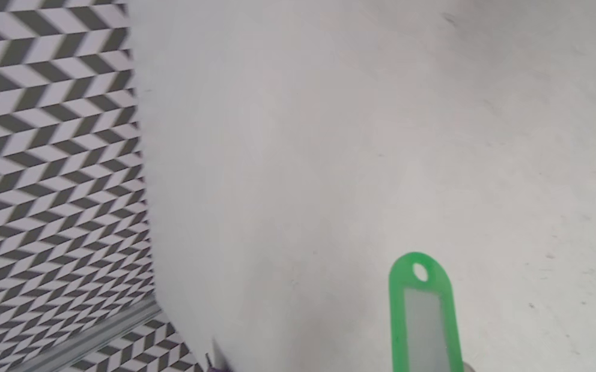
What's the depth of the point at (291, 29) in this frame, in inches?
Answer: ~10.1 in
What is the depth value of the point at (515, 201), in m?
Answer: ~0.170 m
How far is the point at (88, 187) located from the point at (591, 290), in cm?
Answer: ~55.7 cm
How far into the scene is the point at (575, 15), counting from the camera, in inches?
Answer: ~5.0 in
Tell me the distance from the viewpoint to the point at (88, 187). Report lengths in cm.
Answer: ~56.9 cm
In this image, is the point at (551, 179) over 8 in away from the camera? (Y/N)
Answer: N
